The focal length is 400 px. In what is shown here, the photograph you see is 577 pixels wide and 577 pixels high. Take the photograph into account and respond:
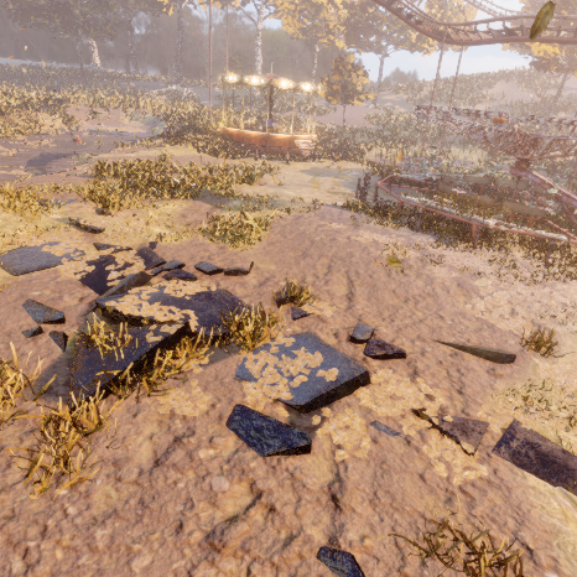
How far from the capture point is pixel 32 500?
4.36 m

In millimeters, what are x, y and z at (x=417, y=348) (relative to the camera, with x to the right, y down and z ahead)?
(2427, 1101, 7265)

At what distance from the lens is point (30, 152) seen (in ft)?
76.4

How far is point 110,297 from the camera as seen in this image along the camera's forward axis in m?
7.57

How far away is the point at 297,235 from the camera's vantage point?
12.2 m

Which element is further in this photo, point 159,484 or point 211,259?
point 211,259

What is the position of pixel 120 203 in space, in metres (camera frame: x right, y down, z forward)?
(-5.38, -2.79, 13.22)

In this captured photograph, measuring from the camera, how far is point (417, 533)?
164 inches

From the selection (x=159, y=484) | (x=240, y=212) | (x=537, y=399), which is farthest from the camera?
(x=240, y=212)

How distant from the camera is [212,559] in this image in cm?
390

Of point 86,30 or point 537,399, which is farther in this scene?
point 86,30

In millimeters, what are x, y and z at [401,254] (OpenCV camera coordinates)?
(3168, -966, 10726)

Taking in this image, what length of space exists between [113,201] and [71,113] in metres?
31.4

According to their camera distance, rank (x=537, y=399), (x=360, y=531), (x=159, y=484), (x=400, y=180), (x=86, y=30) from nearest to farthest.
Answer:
(x=360, y=531) → (x=159, y=484) → (x=537, y=399) → (x=400, y=180) → (x=86, y=30)

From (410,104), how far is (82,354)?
6368 cm

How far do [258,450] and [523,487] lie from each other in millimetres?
3234

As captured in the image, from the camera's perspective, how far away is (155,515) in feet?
14.0

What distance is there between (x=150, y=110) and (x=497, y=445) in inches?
1789

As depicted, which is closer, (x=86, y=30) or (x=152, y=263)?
(x=152, y=263)

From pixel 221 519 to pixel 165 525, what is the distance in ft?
1.76

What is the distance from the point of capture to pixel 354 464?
4.89 meters

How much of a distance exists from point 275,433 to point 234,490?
2.68 feet

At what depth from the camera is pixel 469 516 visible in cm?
434
